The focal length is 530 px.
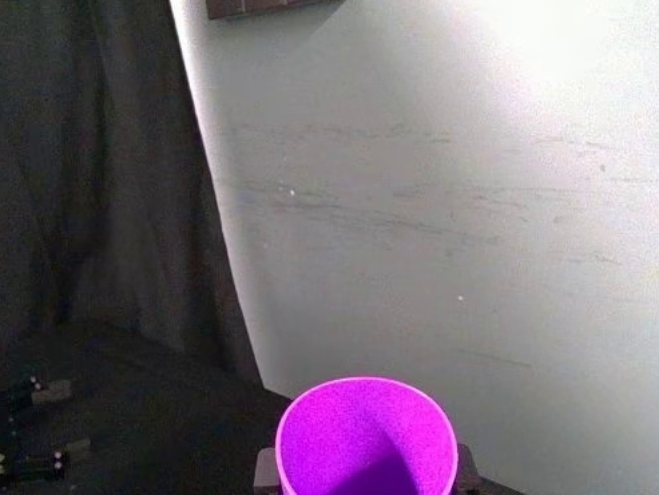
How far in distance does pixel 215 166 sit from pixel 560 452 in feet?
2.564

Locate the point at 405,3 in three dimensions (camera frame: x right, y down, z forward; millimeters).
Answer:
(101, -322, 710)

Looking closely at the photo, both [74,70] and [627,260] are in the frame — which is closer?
[627,260]

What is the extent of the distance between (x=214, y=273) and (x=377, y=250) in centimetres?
31.2

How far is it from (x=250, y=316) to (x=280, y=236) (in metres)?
0.229

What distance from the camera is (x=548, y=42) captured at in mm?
620

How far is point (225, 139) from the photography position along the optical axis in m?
0.998

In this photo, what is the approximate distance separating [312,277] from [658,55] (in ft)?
2.016

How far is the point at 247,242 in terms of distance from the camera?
1.048 meters

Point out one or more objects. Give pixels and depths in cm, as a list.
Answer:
- cup (362, 480): 16.5 cm

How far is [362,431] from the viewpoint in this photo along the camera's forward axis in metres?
0.162

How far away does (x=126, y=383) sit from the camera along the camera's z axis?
717 millimetres

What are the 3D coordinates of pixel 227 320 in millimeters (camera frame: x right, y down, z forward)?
(-190, 137, 981)

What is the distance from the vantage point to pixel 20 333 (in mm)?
876

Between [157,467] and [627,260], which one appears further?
[627,260]

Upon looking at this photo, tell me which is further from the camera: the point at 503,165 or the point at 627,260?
the point at 503,165

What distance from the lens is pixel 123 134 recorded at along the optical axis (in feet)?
3.054

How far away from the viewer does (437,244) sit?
2.587 ft
